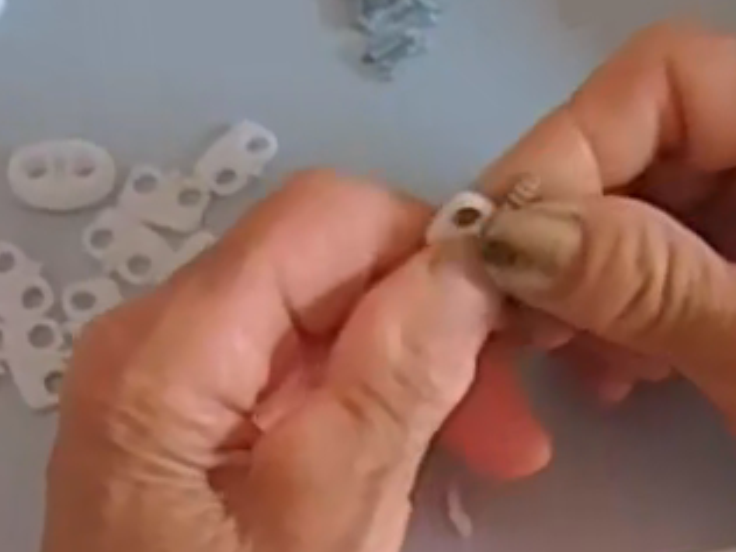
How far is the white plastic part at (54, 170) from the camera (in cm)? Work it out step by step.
Edge pixels: (6, 175), (116, 175)
Physical span ≈ 2.3 cm
Span in the image = 116 − 6 = 110 px
Focal length ≈ 1390 px
Depth = focal length × physical span / span in the image = 1390 × 2.3 / 110 = 29.1 cm
